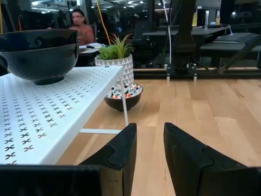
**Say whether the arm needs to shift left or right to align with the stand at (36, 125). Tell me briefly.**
Left, as far as I can tell.

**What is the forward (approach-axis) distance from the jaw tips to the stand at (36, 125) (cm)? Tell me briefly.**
Something like 4.3 centimeters.

